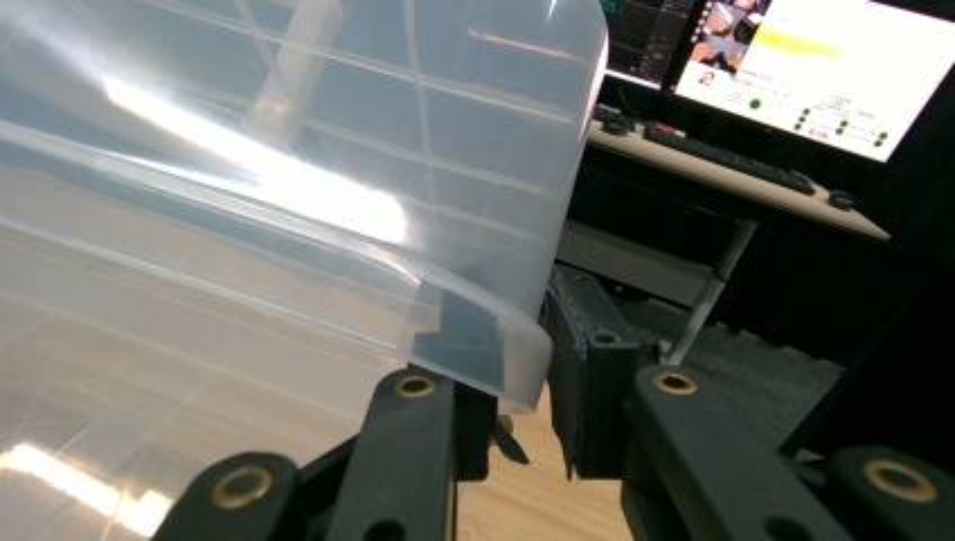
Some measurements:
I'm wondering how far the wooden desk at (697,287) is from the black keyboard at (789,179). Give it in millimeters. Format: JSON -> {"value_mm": 454}
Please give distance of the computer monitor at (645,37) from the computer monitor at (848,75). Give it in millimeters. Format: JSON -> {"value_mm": 525}
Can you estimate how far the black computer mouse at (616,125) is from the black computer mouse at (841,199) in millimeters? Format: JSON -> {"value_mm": 557}
